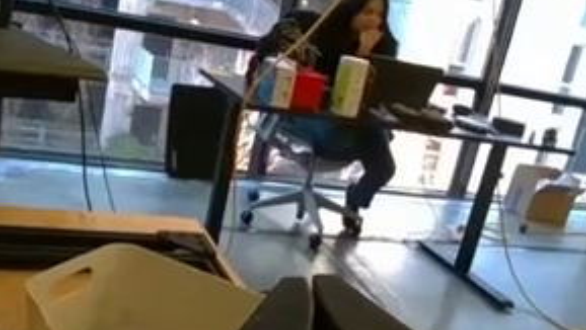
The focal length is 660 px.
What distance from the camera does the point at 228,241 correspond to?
10.456ft

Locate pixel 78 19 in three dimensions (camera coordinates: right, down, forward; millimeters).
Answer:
(-1131, -766, 3408)

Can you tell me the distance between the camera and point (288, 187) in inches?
144.43

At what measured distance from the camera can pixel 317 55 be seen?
2658 mm

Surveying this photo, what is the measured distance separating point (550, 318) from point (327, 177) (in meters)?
1.335

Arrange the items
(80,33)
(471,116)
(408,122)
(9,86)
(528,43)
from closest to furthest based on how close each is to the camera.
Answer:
(9,86) → (408,122) → (471,116) → (80,33) → (528,43)

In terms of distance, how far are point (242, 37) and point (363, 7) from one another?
115.8 centimetres

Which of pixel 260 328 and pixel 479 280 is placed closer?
pixel 260 328

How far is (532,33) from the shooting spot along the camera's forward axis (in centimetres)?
439.6

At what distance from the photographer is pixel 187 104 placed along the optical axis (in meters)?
3.498

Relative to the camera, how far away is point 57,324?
520mm

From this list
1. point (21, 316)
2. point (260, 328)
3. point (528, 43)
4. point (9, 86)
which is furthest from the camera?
point (528, 43)

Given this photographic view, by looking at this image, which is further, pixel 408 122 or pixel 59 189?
pixel 59 189

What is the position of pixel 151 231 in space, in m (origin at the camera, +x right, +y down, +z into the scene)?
(-0.180, 0.084, 0.818)

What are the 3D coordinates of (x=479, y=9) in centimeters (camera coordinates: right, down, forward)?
(115.0, -96.6, 416.8)

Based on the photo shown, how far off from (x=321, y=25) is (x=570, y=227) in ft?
9.630

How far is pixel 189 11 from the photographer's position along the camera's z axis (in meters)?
3.585

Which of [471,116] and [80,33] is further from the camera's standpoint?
[80,33]

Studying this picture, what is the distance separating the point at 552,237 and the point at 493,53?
4.141 ft

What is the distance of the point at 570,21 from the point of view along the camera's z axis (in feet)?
14.680

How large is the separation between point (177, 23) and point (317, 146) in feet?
3.630

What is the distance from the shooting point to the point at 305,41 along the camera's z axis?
2630 millimetres

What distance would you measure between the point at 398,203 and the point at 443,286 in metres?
1.012
